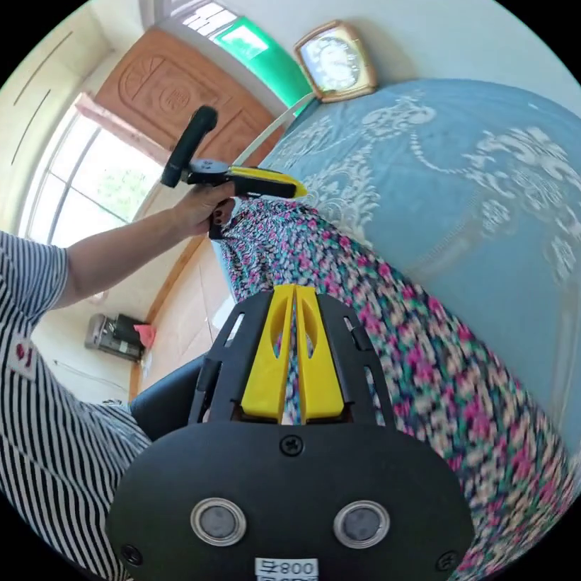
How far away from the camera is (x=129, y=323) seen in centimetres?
277.5

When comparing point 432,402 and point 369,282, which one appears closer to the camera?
point 432,402

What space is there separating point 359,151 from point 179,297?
8.742ft

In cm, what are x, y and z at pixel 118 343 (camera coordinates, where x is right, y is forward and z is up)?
(-298.4, 263.8, -89.2)

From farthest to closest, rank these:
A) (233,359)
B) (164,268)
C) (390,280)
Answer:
(164,268) → (390,280) → (233,359)

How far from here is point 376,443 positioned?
0.04 meters

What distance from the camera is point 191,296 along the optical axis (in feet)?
7.05

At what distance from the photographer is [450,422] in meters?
0.13

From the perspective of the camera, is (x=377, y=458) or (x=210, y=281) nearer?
(x=377, y=458)

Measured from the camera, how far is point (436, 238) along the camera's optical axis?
0.747 ft

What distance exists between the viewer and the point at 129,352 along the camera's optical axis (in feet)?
8.94

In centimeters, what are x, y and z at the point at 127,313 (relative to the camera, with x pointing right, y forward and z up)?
(-286.4, 282.9, -38.7)

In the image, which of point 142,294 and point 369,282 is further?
point 142,294

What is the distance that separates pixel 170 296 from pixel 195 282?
0.89 meters

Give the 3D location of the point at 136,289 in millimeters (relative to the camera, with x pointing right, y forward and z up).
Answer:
(-2503, 2712, 30)

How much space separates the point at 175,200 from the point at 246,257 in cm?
250.1

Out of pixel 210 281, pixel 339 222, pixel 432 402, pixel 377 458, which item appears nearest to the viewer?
pixel 377 458

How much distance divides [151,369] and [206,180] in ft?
10.09

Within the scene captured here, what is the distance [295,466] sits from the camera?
0.129 ft

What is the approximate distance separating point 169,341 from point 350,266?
2.52m

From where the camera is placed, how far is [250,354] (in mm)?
76

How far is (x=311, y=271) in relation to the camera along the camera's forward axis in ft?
1.08

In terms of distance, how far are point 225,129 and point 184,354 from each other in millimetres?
2122
